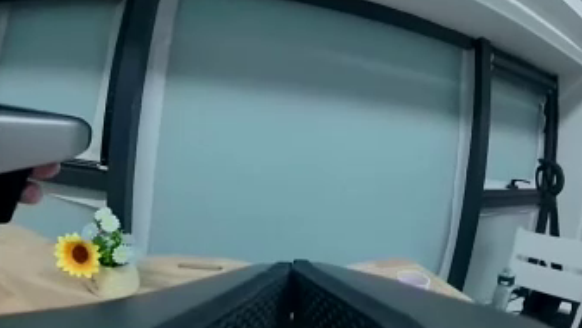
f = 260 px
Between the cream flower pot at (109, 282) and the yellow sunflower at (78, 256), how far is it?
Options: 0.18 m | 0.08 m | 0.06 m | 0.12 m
0.08 m
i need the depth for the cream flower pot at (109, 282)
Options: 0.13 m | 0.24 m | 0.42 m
0.42 m
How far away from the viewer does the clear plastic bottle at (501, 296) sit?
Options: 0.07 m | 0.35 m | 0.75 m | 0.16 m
0.75 m
